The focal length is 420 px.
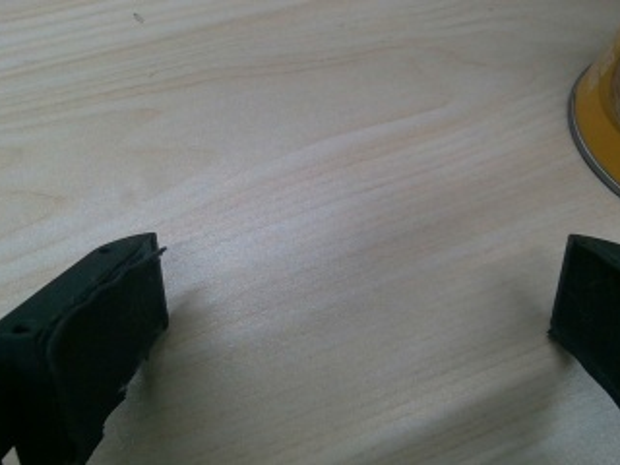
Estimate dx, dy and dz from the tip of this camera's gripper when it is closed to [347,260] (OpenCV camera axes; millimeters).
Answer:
(-4, 1, -7)

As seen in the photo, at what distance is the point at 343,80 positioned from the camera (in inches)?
5.26

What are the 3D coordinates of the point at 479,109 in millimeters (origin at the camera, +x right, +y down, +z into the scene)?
(52, -38, 127)

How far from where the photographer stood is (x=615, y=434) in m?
0.086

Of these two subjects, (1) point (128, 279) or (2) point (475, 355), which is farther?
(2) point (475, 355)

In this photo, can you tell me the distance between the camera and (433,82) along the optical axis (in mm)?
133

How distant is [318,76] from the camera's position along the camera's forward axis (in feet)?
0.441

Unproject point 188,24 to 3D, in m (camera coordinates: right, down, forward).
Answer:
(-0.042, -0.073, 0.147)

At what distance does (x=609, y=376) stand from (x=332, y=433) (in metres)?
0.053

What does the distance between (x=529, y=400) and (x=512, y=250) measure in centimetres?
3.6

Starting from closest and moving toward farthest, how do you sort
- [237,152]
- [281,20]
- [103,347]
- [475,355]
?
1. [103,347]
2. [475,355]
3. [237,152]
4. [281,20]

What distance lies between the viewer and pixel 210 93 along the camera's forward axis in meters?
0.132

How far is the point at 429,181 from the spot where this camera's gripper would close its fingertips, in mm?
28

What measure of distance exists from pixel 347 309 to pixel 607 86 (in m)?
0.090

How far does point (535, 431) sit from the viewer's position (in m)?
0.087

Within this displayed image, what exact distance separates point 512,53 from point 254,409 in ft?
0.443

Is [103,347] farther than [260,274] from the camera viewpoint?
No

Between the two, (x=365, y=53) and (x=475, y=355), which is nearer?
(x=475, y=355)

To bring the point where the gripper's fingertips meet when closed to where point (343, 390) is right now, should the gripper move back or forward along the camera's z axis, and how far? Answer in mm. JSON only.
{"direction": "back", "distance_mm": 21}

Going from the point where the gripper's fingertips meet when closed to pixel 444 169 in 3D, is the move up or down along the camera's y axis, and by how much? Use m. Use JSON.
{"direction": "up", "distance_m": 0.024}

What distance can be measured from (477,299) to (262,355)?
0.053 m

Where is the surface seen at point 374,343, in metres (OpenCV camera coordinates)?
(0.015, 0.025, 0.096)

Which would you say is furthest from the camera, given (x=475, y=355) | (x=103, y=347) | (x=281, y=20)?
(x=281, y=20)

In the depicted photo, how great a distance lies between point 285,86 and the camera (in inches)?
5.23

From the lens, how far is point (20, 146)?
0.123 metres

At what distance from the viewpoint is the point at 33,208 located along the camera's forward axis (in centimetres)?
11.3

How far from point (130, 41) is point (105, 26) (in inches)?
0.51
